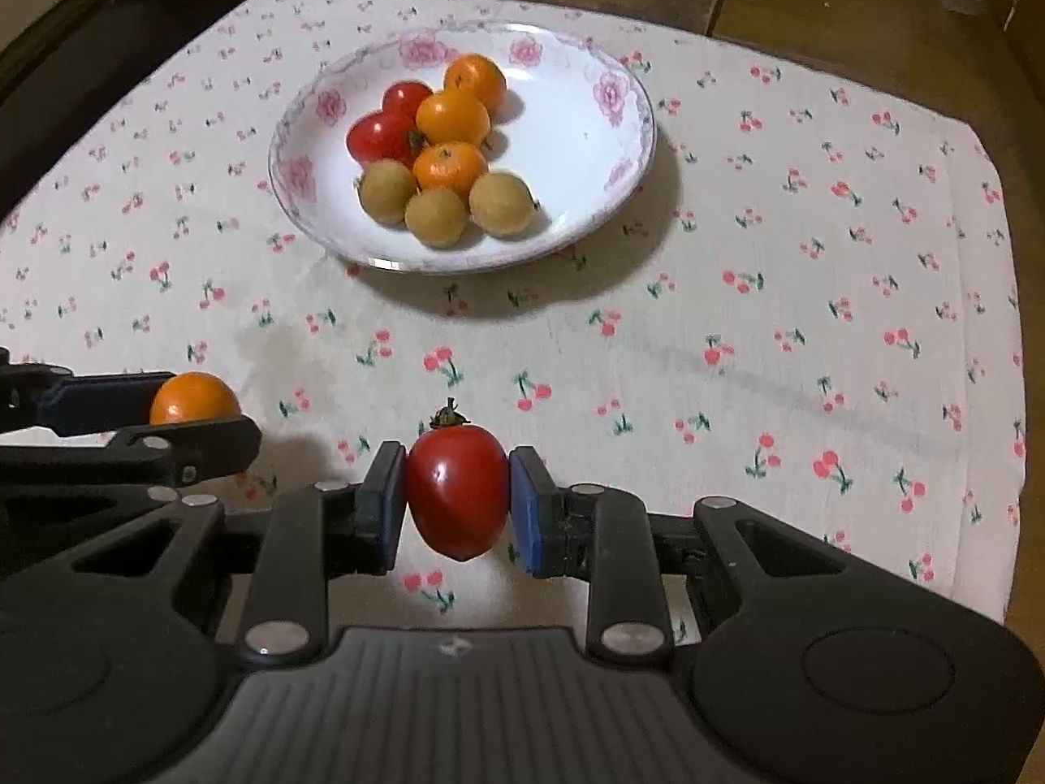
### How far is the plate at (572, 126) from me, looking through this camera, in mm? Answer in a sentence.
The plate at (572, 126) appears at a camera distance of 303 mm.

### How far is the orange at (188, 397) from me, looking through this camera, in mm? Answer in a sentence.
The orange at (188, 397) appears at a camera distance of 184 mm.

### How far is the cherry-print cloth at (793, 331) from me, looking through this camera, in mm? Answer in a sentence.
The cherry-print cloth at (793, 331) appears at a camera distance of 230 mm.

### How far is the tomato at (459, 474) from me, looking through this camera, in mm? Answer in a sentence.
The tomato at (459, 474) appears at a camera distance of 136 mm.

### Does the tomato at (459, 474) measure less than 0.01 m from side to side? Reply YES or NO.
NO

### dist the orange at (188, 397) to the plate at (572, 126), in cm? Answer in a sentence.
In the real scene, the orange at (188, 397) and the plate at (572, 126) are separated by 22.9 cm, point to point.

